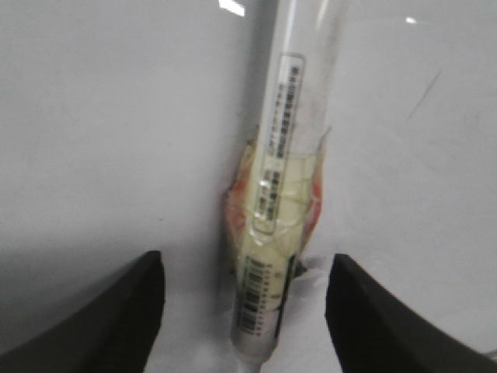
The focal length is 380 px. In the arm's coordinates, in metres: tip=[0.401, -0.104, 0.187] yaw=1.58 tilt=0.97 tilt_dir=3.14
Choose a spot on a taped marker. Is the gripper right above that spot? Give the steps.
Taped marker: pixel (276, 155)
Going straight down, the gripper lands at: (247, 279)
Offset right in the picture ≈ 0.004 m
Offset up in the picture ≈ 0.013 m
Picture right, in the arm's axes = (cos(yaw), sin(yaw)) = (cos(1.58), sin(1.58)) = (-0.009, 1.000)
Picture up, in the arm's axes = (-sin(yaw), cos(yaw)) = (-1.000, -0.009)
Move = offset right × picture right + offset up × picture up = 0.004 × (-0.009, 1.000) + 0.013 × (-1.000, -0.009) = (-0.013, 0.004) m
Goal = tip + move = (0.401, -0.104) + (-0.013, 0.004) = (0.388, -0.100) m
Distance to move = √((-0.013)² + 0.004²) = 0.014 m
Lined up (within 0.02 m)? 0.014 < 0.02, so yes
